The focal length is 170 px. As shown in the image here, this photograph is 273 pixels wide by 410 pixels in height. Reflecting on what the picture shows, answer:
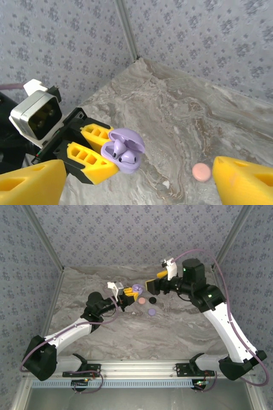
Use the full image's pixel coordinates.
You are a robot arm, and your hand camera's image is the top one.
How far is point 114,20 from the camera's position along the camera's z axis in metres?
0.799

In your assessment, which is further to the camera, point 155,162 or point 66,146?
point 155,162

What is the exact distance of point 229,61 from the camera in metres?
0.575

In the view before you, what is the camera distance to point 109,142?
0.197 meters

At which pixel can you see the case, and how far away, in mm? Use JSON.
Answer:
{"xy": [130, 165], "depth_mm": 183}

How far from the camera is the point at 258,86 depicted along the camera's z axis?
1.828ft

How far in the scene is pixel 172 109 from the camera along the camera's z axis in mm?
638

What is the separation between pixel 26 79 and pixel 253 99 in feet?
2.783

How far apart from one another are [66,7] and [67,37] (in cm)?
11.1

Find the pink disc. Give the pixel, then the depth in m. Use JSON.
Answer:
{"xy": [201, 171], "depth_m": 0.449}

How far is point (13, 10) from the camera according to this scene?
538 mm

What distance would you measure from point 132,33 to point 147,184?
28.13 inches

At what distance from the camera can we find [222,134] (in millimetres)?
523

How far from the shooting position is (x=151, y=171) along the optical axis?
1.642 ft

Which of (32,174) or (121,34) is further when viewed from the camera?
(121,34)

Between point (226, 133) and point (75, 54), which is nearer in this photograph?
point (226, 133)

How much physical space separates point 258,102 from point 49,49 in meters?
0.802

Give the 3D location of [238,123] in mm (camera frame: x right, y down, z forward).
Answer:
(328, 66, 535)

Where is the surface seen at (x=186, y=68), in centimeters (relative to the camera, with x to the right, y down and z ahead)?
(22.4, -15.4, 75.2)
